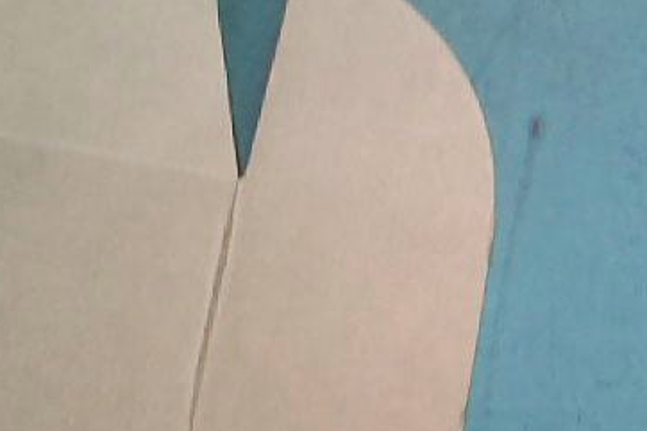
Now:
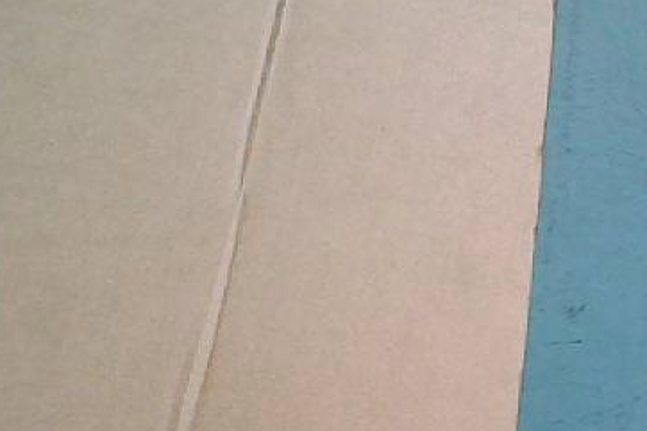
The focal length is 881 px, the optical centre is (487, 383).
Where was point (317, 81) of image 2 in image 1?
[263, 320]
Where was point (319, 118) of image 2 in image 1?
[264, 364]
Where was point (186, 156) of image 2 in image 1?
[140, 398]
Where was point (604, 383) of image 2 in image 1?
out of view
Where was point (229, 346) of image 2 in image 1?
out of view
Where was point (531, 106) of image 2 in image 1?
[459, 364]
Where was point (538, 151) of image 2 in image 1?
[462, 413]
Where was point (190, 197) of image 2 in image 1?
out of view
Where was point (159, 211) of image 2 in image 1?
out of view
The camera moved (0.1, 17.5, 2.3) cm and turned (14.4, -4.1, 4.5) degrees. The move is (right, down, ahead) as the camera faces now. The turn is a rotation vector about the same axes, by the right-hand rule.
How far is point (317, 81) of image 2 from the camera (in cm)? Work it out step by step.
Same point in image 1: (263, 320)
Lens distortion: small
With the camera's turn undone = (263, 320) rotated by (-14.4, 4.1, -4.5) degrees = (331, 558)
Disparity in y = 558 - 81 = 477 px
Pixels from centre = 558 - 383 = 175 px
Depth = (focal length * move down - pixels from centre * move ahead) / disparity = (881 * 17.5 - 175 * 2.3) / 477 = (15417.5 - 402.5) / 477 = 15015 / 477 = 31.5 cm
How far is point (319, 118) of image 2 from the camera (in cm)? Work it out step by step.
Same point in image 1: (264, 364)
Lens distortion: small
With the camera's turn undone = (264, 364) rotated by (-14.4, 4.1, -4.5) degrees = (333, 603)
Disparity in y = 603 - 118 = 485 px
Pixels from centre = 603 - 383 = 220 px
Depth = (focal length * move down - pixels from centre * move ahead) / disparity = (881 * 17.5 - 220 * 2.3) / 485 = (15417.5 - 506) / 485 = 14911.5 / 485 = 30.7 cm
